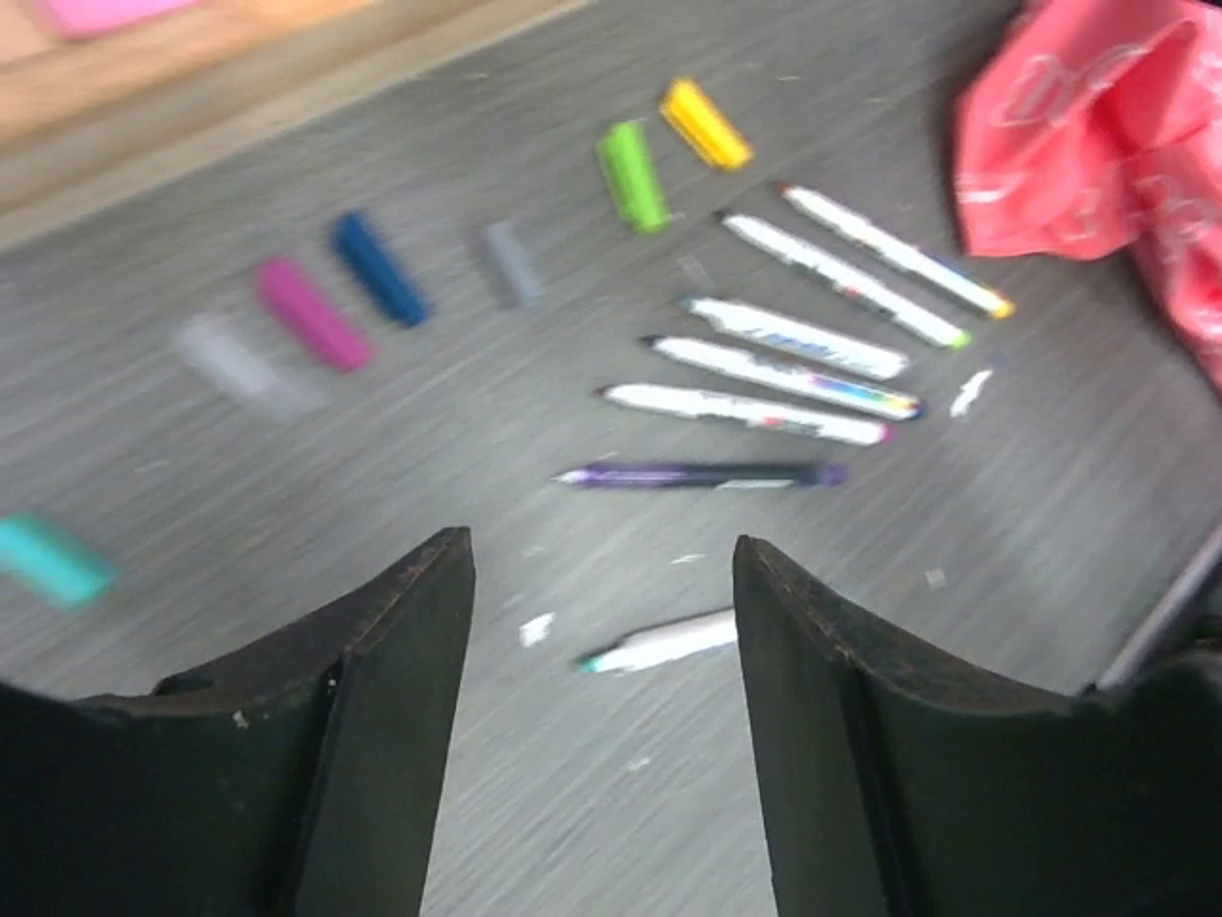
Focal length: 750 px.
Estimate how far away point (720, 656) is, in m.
0.287
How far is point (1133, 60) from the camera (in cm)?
30.9
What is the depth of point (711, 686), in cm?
28.4
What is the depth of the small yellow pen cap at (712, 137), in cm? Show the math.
Actual size ≈ 4.2 cm
Edges: (669, 88), (738, 167)
Size in the image = √((738 - 669)² + (167 - 88)²) = 105 px
Depth = focal length × actual size / size in the image = 750 × 4.2 / 105 = 30.0 cm
